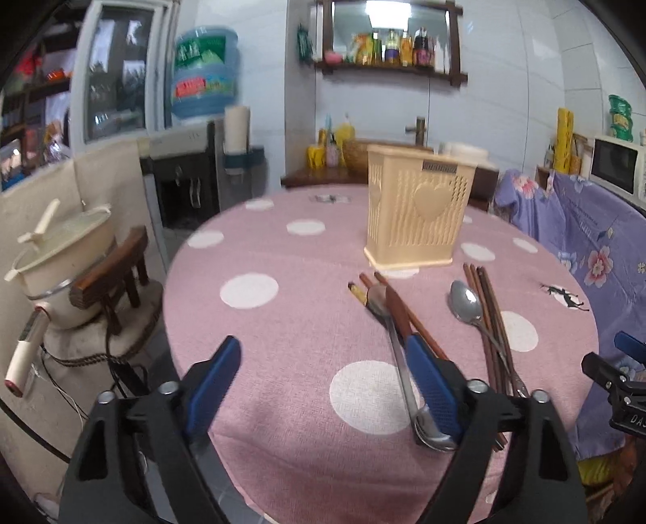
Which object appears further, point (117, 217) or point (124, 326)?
point (117, 217)

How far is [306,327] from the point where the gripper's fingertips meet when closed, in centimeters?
10.7

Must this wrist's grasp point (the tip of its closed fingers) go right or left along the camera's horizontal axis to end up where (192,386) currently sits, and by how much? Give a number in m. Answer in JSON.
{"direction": "left", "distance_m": 0.044}

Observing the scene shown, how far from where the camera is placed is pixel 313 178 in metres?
0.874

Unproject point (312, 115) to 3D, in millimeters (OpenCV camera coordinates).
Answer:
(-56, -792, 1089)

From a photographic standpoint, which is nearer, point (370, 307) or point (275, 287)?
point (370, 307)

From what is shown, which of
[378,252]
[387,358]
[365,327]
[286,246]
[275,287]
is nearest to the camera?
[387,358]

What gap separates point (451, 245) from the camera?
1.073ft

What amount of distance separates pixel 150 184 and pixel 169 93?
16.42 inches

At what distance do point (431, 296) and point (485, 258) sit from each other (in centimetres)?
18.0

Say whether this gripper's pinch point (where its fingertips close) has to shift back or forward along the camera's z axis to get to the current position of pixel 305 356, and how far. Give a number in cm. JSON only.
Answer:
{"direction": "forward", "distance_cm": 7.2}

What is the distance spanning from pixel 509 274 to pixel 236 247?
17.61 inches

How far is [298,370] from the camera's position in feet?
0.623

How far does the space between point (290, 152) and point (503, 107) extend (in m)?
1.148

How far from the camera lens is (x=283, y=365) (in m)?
0.193

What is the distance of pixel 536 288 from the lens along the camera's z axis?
28.3 cm

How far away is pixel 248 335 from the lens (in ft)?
0.729

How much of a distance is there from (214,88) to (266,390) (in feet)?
3.070

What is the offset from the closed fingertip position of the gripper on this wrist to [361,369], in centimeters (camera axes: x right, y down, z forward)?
(3.2, 4.6, 6.0)

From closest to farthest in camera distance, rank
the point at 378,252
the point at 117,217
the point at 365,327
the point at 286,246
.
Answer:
the point at 365,327, the point at 378,252, the point at 286,246, the point at 117,217

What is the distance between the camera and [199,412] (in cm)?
6.3

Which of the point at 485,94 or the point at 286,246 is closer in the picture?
the point at 286,246

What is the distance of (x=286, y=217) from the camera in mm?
495

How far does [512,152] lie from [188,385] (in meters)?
1.532

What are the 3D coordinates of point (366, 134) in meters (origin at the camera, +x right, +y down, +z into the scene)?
(0.223, -0.704, 1.128)

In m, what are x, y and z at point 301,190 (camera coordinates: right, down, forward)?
(-0.066, -0.238, 0.703)

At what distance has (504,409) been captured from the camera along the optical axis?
5.4cm
